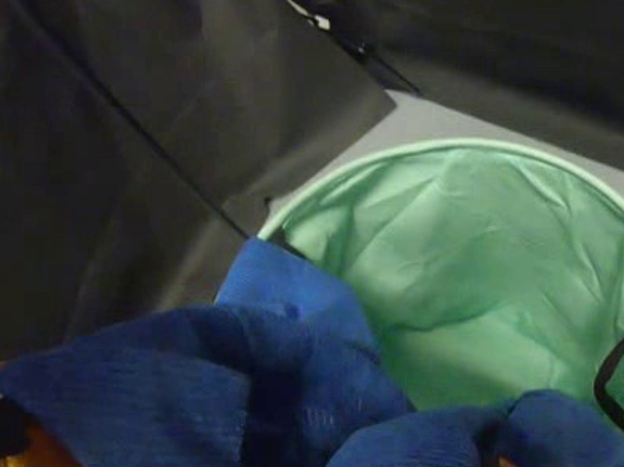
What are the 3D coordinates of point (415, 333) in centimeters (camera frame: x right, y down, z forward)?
(12.9, 14.6, 62.9)

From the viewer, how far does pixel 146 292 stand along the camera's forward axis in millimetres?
1162

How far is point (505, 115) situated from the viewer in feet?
3.127

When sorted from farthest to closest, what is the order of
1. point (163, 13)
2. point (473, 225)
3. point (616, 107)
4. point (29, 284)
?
point (29, 284)
point (163, 13)
point (616, 107)
point (473, 225)

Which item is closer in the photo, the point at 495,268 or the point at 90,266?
the point at 495,268

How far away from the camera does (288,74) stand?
1.042m

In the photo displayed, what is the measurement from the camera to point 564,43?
26.77 inches

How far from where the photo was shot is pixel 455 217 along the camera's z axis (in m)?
0.545

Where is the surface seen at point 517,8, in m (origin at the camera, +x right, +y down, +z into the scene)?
(0.294, -0.408, 0.680)

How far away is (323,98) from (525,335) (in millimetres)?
750

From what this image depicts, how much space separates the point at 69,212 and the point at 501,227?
84.7cm

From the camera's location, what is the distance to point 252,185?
113.5cm

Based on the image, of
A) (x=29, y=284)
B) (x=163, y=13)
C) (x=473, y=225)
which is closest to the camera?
(x=473, y=225)

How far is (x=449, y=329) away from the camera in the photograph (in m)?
0.623

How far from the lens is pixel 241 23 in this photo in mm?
953

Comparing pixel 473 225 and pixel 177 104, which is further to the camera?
pixel 177 104

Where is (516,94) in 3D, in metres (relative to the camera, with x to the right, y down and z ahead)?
(0.370, -0.305, 0.873)

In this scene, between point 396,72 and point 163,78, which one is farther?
point 396,72

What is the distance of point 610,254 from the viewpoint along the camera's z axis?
41.5 centimetres

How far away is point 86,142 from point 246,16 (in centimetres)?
41.2

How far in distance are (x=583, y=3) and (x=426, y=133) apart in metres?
0.496

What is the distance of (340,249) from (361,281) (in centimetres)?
6.0

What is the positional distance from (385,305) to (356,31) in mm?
727
